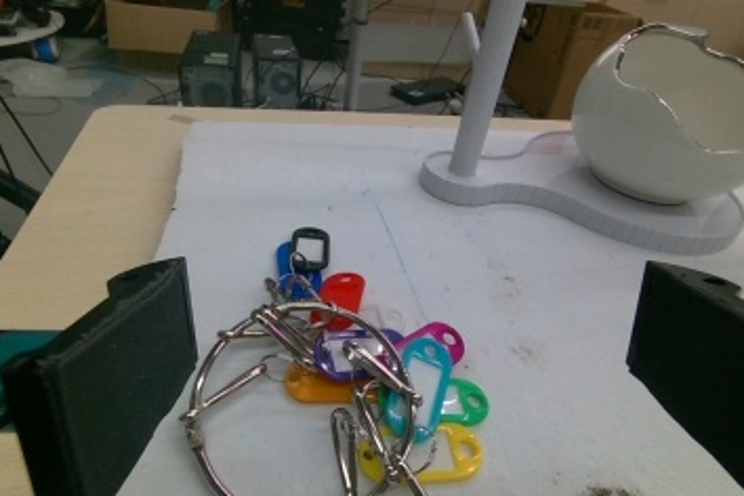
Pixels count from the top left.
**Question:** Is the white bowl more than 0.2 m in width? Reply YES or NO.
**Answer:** NO

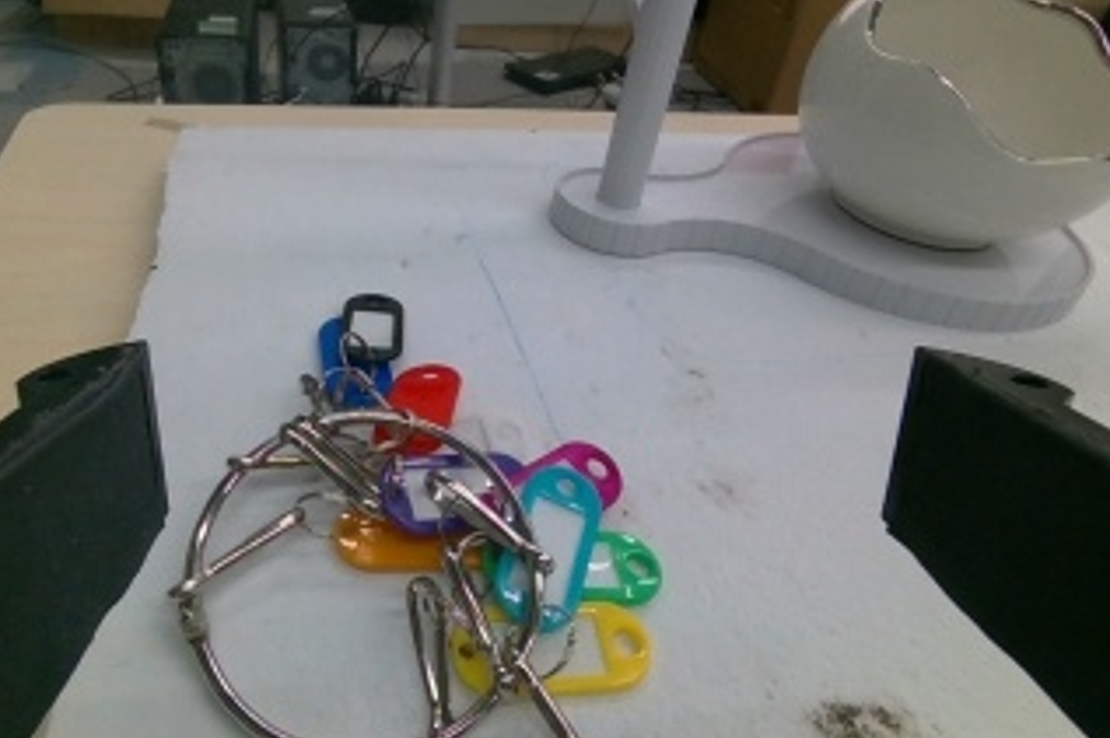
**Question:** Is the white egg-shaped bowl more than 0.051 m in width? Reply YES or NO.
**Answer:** YES

